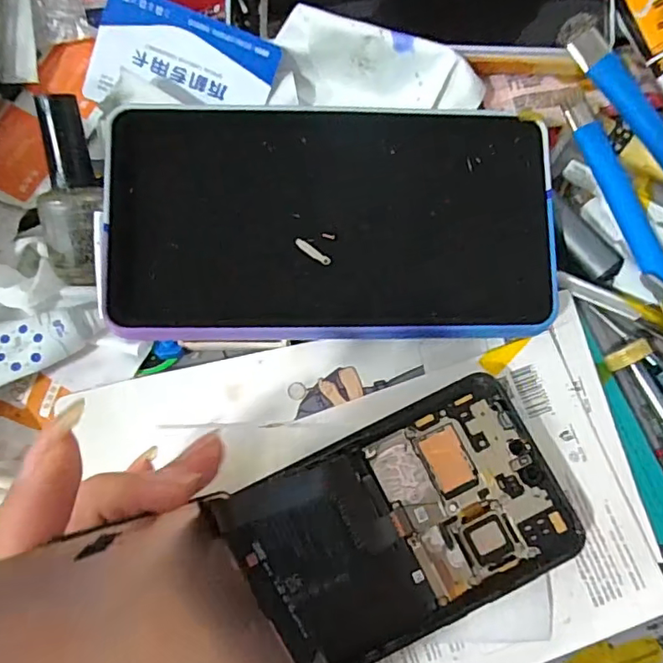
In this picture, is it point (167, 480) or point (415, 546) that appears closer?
point (167, 480)

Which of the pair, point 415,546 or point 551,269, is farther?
point 551,269

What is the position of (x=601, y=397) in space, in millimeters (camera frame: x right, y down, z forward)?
(118, 29, 240)

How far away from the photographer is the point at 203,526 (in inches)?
7.04

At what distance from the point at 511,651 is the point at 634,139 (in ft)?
0.75

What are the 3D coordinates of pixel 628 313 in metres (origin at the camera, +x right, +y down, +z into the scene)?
(0.136, -0.008, 0.254)

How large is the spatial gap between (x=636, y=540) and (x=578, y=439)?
0.04 m

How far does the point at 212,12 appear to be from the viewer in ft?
0.85

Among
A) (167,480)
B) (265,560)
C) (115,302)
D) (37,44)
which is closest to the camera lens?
(167,480)

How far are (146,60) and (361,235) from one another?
0.14m

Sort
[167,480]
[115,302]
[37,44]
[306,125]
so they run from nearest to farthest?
1. [167,480]
2. [115,302]
3. [306,125]
4. [37,44]

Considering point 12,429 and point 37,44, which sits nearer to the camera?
point 12,429

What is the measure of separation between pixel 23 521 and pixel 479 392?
0.17 meters

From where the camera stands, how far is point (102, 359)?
24.6 cm

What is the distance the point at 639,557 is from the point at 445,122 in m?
0.20

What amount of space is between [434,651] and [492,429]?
0.293 ft

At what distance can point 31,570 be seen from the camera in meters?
0.11

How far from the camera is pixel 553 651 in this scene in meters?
0.21

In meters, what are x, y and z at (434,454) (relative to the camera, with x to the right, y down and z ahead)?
(0.041, 0.049, 0.219)

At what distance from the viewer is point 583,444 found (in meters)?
0.23

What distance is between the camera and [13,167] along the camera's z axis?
0.27 metres

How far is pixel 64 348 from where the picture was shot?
0.754 feet

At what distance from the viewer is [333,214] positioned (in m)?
0.24
